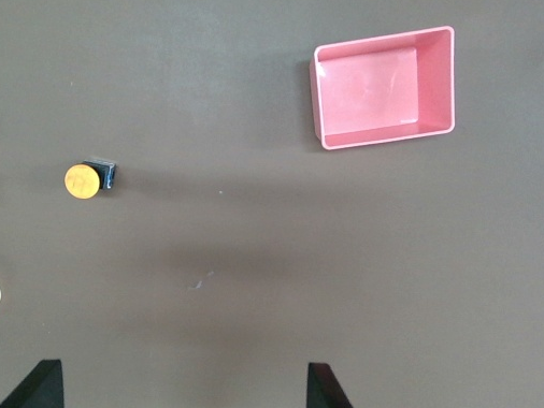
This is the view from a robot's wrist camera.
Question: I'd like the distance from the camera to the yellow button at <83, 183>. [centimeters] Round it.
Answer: Its depth is about 46 cm.

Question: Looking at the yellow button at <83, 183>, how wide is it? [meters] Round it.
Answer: Around 0.04 m across.

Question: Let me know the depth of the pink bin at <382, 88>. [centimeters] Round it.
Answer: Somewhere near 50 cm.

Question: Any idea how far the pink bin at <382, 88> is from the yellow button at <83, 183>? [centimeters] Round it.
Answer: About 37 cm, straight-line.

